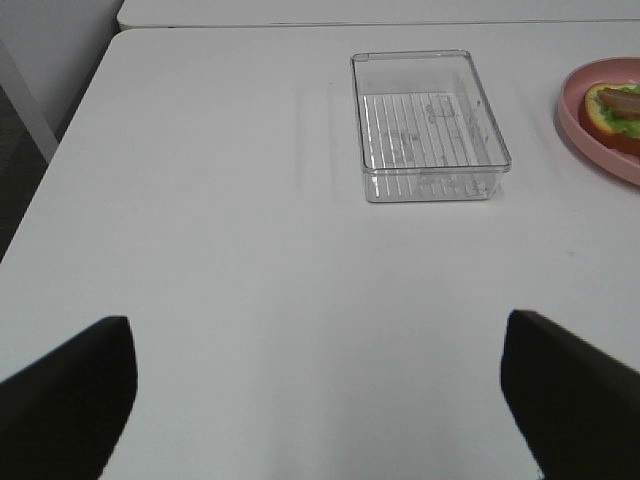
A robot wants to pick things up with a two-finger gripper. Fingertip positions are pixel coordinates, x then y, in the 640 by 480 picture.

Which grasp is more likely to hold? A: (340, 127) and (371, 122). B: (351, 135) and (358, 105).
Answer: A

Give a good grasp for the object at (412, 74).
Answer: [[345, 134], [369, 134]]

